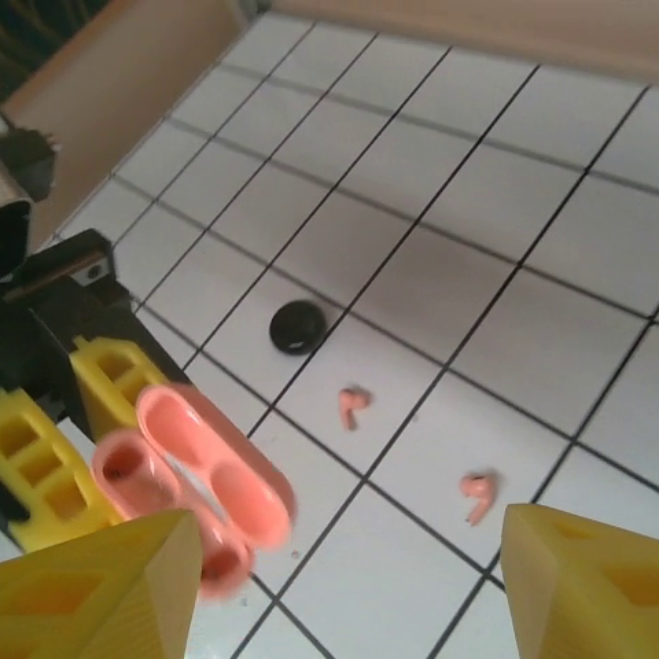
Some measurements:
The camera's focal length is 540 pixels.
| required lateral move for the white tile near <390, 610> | right |
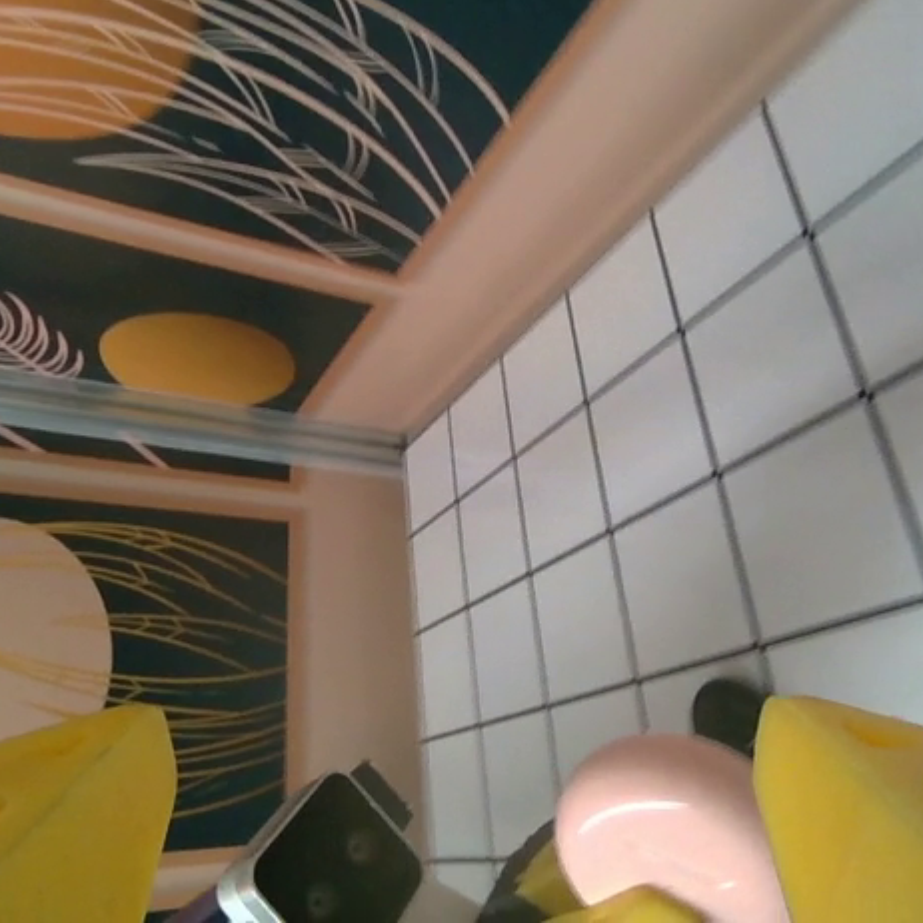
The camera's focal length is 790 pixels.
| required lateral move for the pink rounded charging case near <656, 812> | right |
